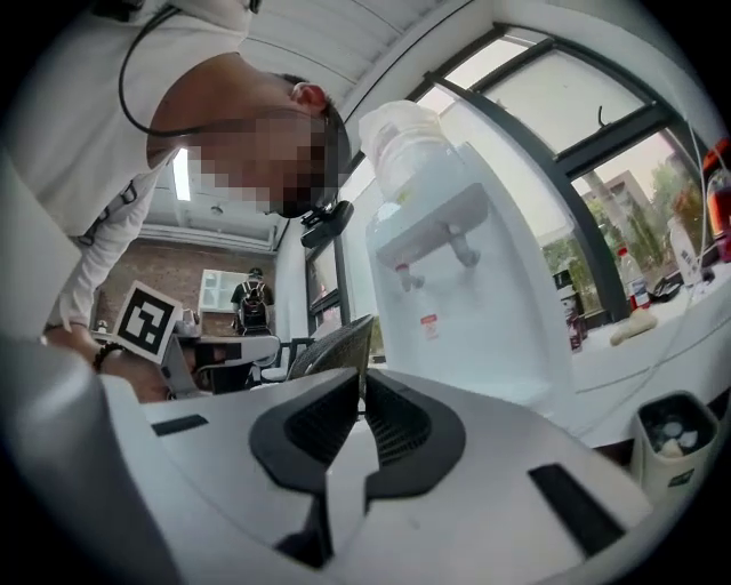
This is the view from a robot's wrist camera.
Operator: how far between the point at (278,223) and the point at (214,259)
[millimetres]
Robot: 1369 mm
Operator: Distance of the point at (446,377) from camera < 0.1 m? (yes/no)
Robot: no
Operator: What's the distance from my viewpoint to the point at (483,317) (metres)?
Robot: 0.221 m
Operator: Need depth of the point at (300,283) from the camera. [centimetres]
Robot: 235.4 cm
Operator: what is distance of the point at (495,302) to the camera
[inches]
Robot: 8.3 in
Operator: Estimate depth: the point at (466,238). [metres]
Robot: 0.250 m
